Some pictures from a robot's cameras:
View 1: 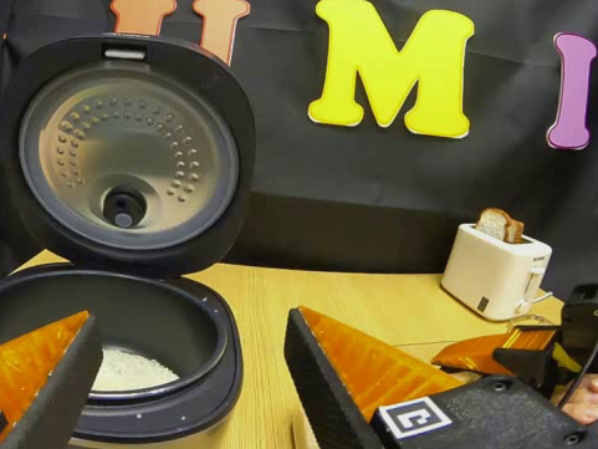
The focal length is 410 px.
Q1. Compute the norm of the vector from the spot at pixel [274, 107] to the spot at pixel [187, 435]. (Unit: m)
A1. 0.677m

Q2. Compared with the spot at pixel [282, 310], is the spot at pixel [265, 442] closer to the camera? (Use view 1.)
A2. yes

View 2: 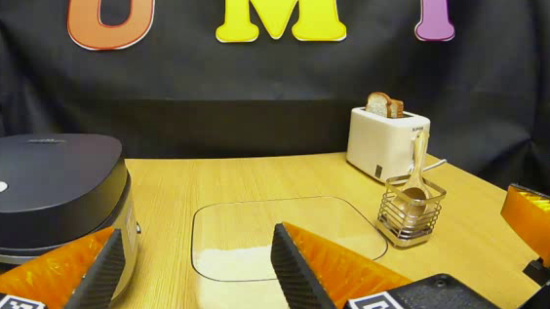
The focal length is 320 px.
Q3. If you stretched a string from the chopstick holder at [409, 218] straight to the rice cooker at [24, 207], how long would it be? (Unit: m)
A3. 0.426m

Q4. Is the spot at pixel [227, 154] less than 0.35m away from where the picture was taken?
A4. no

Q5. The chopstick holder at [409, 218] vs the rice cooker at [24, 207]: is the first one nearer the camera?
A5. no

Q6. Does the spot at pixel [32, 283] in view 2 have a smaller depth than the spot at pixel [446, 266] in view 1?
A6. yes

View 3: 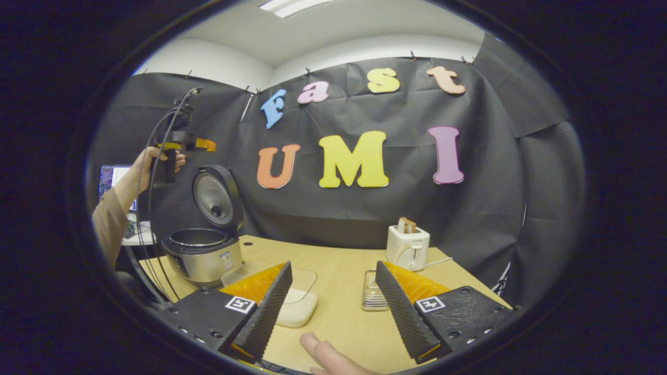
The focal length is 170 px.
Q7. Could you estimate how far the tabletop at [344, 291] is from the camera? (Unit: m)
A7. 0.438m

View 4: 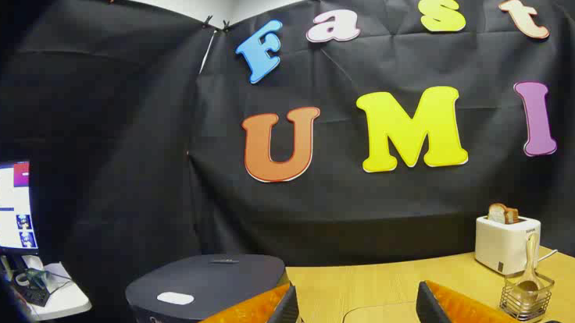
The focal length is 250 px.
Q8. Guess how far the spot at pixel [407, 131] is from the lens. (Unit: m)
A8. 0.689m

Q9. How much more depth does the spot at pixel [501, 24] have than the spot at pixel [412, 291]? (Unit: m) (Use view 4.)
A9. 0.076m

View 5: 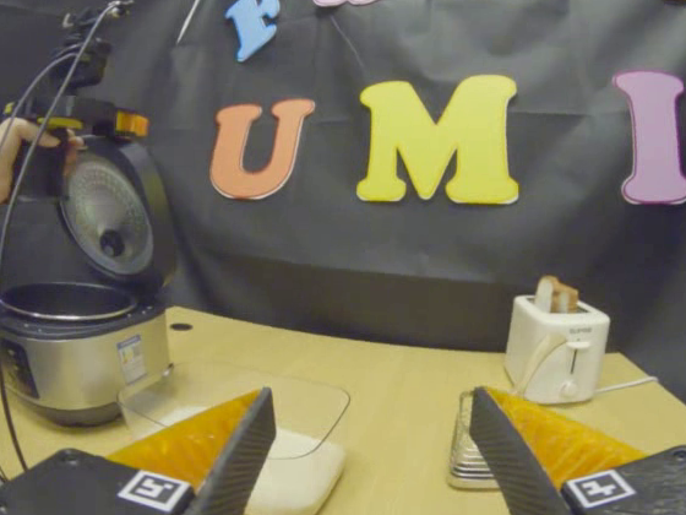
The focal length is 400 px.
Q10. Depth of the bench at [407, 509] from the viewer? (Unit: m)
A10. 0.308m

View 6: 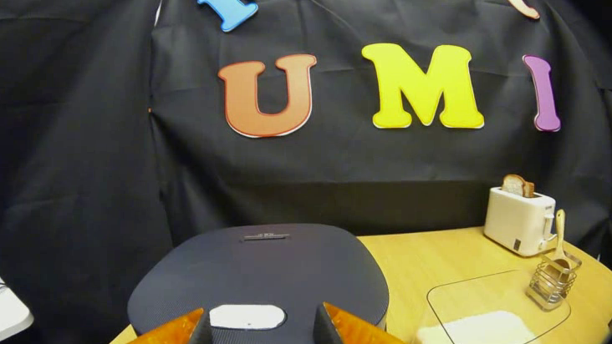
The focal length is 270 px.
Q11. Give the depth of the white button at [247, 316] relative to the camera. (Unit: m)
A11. 0.128m

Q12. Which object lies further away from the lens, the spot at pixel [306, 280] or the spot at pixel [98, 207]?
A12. the spot at pixel [98, 207]

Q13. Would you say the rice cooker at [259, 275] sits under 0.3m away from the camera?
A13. yes

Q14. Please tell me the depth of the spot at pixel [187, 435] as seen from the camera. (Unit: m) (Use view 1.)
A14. 0.180m

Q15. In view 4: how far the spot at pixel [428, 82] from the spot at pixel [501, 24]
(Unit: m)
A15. 0.448m

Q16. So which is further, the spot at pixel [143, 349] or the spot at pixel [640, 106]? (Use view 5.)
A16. the spot at pixel [640, 106]

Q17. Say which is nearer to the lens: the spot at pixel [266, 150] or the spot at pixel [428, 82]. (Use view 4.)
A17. the spot at pixel [428, 82]

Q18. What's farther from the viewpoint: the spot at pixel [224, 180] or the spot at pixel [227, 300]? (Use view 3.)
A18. the spot at pixel [224, 180]

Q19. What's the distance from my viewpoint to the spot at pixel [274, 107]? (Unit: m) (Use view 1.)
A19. 0.735m

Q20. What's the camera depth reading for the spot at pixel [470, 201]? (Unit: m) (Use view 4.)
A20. 0.579m

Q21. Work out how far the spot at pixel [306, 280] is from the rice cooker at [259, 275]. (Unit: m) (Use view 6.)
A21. 0.035m

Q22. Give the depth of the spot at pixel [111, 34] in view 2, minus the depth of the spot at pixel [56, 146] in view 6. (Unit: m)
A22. 0.169m

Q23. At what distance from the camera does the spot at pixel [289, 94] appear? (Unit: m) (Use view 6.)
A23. 0.752m

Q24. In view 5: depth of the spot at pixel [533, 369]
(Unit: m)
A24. 0.522m

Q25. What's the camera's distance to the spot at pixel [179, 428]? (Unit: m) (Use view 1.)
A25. 0.178m

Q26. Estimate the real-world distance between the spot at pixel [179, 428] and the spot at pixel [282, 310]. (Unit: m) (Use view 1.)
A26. 0.455m

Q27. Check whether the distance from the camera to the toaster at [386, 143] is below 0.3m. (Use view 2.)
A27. no

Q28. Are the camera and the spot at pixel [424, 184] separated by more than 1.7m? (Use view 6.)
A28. no

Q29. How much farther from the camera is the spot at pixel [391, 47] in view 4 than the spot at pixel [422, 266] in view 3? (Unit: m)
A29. 0.245m

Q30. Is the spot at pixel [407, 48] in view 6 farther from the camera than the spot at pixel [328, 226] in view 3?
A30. no

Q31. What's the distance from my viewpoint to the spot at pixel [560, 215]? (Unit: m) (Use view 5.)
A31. 0.690m

